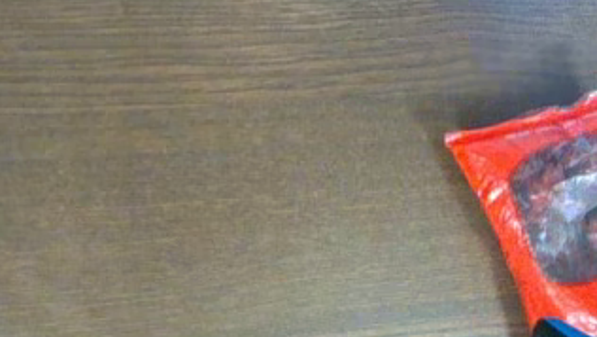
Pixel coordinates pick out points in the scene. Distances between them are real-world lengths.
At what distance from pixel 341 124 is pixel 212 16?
95 millimetres

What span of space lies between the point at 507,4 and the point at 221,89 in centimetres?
17.4

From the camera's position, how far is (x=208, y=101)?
33.9 cm

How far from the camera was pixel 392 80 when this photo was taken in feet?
1.167

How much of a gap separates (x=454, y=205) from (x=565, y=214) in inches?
2.20

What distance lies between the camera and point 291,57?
1.139 feet

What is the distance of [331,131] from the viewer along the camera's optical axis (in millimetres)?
349

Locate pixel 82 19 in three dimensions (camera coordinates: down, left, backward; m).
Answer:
(-0.083, 0.121, -0.329)

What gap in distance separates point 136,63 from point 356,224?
0.497ft

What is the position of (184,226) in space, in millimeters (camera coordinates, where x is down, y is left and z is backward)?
(31, 63, -334)

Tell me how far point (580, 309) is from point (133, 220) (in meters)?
0.237

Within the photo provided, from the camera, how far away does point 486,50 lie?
0.365 m

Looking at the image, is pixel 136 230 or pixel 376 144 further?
pixel 376 144

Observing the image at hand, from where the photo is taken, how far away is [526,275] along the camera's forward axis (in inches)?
13.35

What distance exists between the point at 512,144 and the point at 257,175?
0.447 ft

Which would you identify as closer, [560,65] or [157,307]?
[157,307]

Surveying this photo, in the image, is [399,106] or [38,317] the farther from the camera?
[399,106]

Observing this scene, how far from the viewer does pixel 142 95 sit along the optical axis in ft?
1.093

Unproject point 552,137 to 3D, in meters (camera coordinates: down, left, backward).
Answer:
(-0.017, -0.132, -0.338)

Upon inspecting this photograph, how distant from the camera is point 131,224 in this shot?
0.330 m

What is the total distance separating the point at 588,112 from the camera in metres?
0.341
